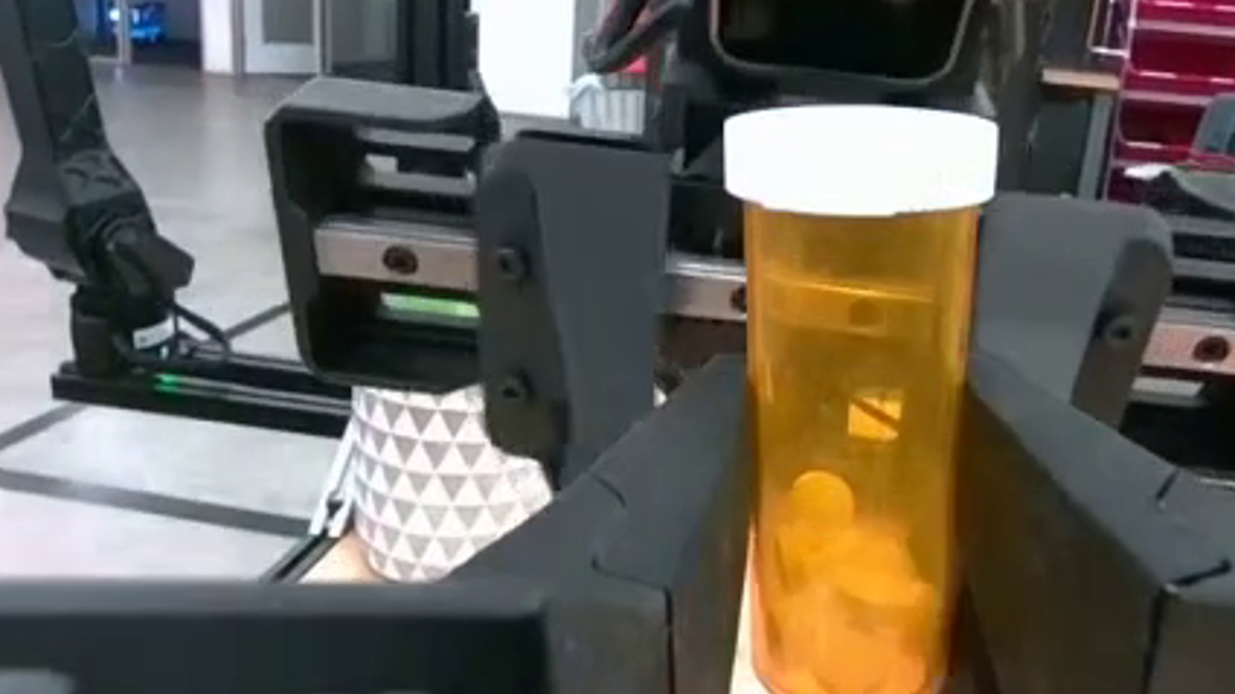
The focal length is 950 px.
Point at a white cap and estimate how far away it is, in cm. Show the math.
Location: (835, 161)
Edges: (725, 161), (995, 161)
Span in the image = 995 − 725 = 270 px
Physical span ≈ 2.5 cm
Distance from the camera = focal length × physical span / span in the image = 950 × 2.5 / 270 = 8.8 cm
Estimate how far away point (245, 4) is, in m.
4.96
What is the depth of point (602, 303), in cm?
13.6
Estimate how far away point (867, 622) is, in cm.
9.3
